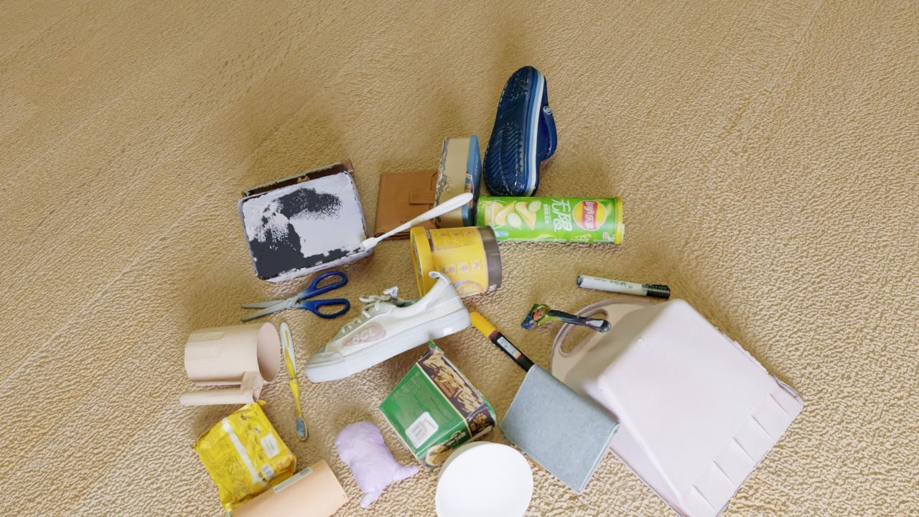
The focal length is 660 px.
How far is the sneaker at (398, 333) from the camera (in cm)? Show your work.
Opposite edges: (305, 373), (459, 294)
Actual size across the line of sight: about 22.7 cm
Size in pixels = sqrt((459 - 305)^2 + (373 - 294)^2) = 173 px
Distance = focal length * actual size / size in pixels = 660 * 22.7 / 173 = 86.6 cm
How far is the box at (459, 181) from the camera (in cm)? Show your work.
Opposite edges: (461, 137), (453, 227)
Actual size across the line of sight: about 14.3 cm
Size in pixels = sqrt((461 - 453)^2 + (227 - 137)^2) = 90 px
Distance = focal length * actual size / size in pixels = 660 * 14.3 / 90 = 104.9 cm
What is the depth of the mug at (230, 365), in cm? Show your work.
Opposite edges: (184, 363), (280, 363)
Actual size across the line of sight: about 13.0 cm
Size in pixels = 280 - 184 = 96 px
Distance = focal length * actual size / size in pixels = 660 * 13.0 / 96 = 89.4 cm
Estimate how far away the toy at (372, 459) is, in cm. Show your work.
Opposite edges: (348, 424), (389, 484)
Actual size across the line of sight: about 9.1 cm
Size in pixels = sqrt((389 - 348)^2 + (484 - 424)^2) = 73 px
Distance = focal length * actual size / size in pixels = 660 * 9.1 / 73 = 82.3 cm
